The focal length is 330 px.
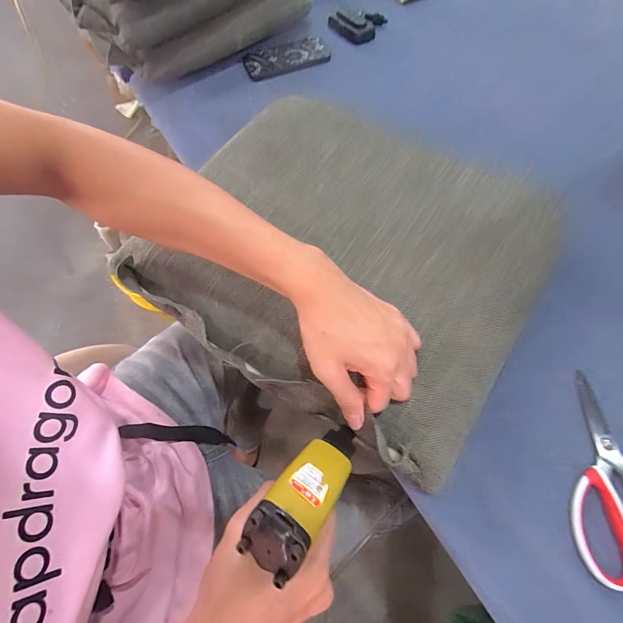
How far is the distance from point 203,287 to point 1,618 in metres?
0.28

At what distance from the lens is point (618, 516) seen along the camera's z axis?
1.014 ft

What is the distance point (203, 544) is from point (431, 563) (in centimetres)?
77.7

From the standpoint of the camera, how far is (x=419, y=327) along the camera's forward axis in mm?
339

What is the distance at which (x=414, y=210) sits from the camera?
393 mm

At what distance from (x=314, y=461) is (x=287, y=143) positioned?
38.4cm

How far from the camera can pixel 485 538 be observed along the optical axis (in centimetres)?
30.7

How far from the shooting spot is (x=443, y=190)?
1.333 feet

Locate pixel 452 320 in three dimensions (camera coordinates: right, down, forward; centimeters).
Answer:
(14.4, 1.0, 34.1)

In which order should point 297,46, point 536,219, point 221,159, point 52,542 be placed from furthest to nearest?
point 297,46 → point 221,159 → point 536,219 → point 52,542

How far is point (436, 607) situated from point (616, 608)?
2.455 feet

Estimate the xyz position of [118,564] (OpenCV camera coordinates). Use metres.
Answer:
(-0.186, 0.245, 0.323)

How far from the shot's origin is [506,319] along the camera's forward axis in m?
0.34

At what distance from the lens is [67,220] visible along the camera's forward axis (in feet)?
4.69

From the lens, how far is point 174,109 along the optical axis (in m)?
0.63

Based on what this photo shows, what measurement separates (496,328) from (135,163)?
1.221 ft

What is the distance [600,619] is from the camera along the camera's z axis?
0.922ft

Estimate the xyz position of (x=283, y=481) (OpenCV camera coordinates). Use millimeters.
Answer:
(-20, 119, 234)

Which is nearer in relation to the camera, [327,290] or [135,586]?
[327,290]

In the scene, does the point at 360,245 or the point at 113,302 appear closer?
the point at 360,245

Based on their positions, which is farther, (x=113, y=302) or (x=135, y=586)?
(x=113, y=302)

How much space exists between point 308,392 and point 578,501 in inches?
10.90

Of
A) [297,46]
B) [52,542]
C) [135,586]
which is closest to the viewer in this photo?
[52,542]
